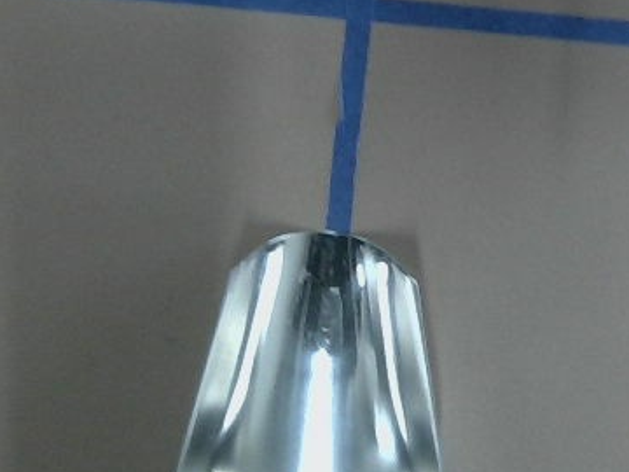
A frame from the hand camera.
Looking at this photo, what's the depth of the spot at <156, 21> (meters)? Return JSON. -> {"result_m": 0.313}
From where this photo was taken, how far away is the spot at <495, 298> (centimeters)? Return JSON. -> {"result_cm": 32.0}
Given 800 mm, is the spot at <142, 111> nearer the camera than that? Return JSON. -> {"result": true}
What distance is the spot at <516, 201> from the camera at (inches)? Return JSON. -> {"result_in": 12.4}
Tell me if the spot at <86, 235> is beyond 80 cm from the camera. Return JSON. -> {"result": false}
